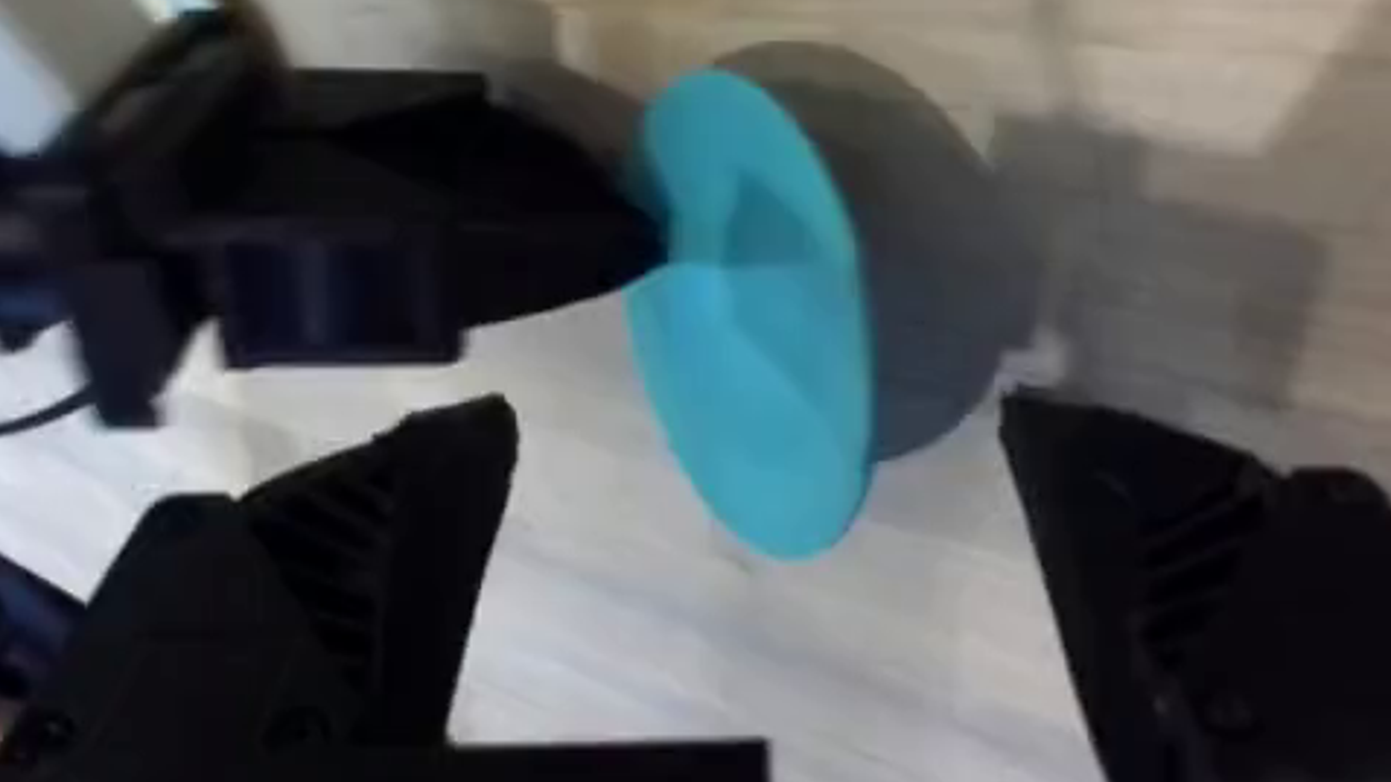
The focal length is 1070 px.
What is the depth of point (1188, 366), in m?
0.226
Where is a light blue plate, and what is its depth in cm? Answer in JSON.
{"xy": [747, 316], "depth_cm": 25.2}
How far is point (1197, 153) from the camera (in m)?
0.207
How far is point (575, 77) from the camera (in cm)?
28.1
